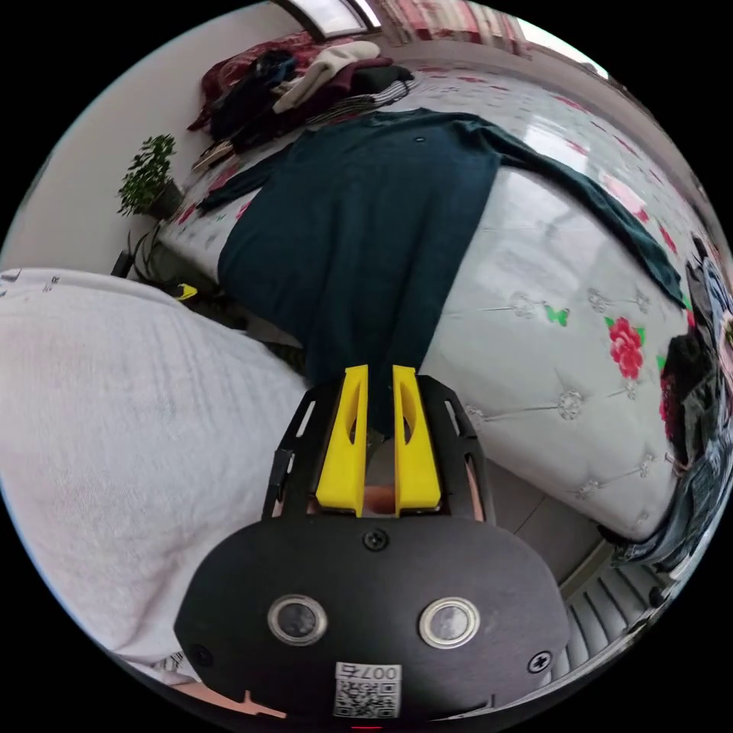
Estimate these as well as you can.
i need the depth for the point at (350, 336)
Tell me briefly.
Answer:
Looks like 23.0 cm.
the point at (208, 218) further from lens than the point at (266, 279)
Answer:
yes
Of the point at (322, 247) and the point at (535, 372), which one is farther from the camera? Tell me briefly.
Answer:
The point at (322, 247), I'd say.
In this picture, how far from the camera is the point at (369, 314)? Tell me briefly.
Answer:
22.0 cm, roughly.
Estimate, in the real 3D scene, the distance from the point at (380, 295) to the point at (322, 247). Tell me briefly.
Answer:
About 11.3 cm.
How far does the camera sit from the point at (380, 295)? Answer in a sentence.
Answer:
That's 21.5 cm.
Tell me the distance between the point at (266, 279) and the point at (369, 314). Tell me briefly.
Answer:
About 17.7 cm.
